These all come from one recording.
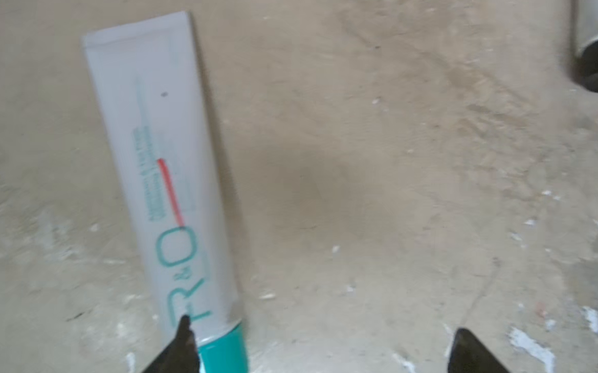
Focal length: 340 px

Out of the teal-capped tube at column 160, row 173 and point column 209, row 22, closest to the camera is the teal-capped tube at column 160, row 173.
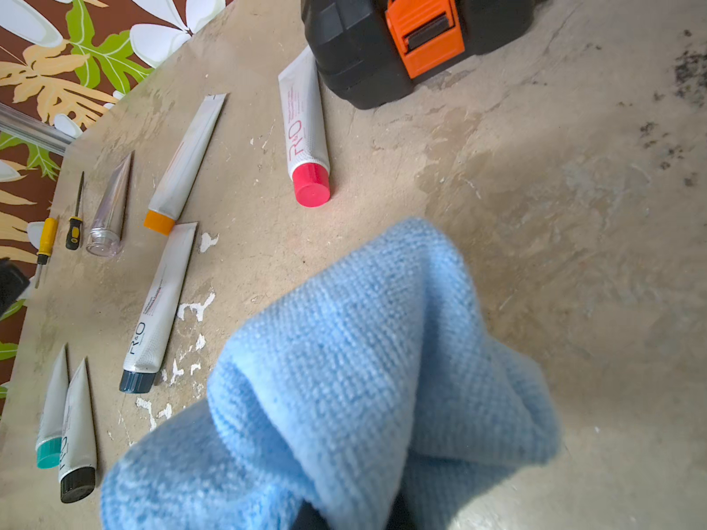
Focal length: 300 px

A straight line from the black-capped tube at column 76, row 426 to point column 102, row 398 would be three centimetres long.
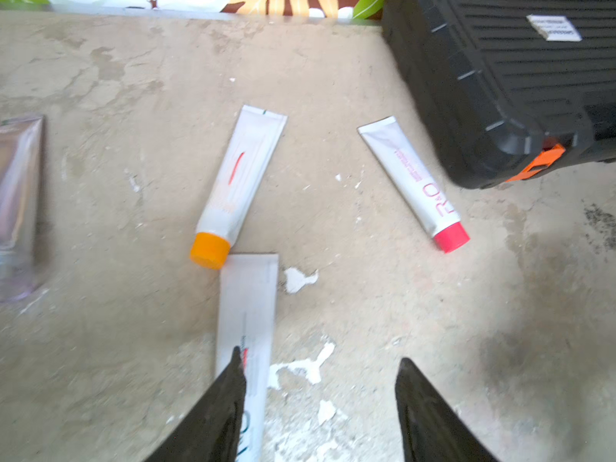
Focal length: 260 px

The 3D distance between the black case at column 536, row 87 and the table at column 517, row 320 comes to twenty-two centimetres.
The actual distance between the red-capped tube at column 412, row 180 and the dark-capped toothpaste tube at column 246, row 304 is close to nineteen centimetres.
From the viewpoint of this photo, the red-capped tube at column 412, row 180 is twenty-six centimetres away.
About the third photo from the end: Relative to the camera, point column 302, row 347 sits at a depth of eighteen centimetres.
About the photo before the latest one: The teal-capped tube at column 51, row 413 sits thirty-eight centimetres from the camera.
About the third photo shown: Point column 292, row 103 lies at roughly thirty centimetres from the camera.
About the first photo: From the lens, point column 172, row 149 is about sixteen centimetres away.
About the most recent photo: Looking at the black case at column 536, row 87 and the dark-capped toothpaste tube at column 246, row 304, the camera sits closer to the dark-capped toothpaste tube.
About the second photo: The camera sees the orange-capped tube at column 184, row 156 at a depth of thirty-four centimetres.
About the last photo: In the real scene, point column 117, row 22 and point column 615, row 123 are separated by sixty-two centimetres, point to point.
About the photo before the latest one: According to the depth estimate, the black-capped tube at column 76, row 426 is thirty-five centimetres from the camera.
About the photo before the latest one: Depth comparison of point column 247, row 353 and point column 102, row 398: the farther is point column 102, row 398.
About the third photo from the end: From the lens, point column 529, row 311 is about nineteen centimetres away.
